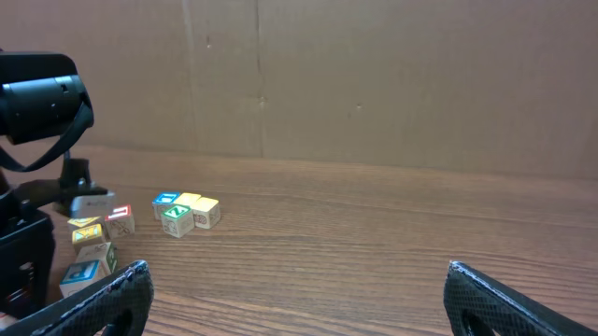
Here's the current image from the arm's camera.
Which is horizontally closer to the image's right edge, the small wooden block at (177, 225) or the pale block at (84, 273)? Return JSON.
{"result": "the small wooden block"}
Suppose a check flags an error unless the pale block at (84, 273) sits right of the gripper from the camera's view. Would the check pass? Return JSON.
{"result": "no"}
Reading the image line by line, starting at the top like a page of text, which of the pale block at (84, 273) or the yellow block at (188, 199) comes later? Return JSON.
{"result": "the pale block"}
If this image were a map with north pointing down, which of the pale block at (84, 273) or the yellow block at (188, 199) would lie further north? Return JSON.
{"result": "the pale block"}
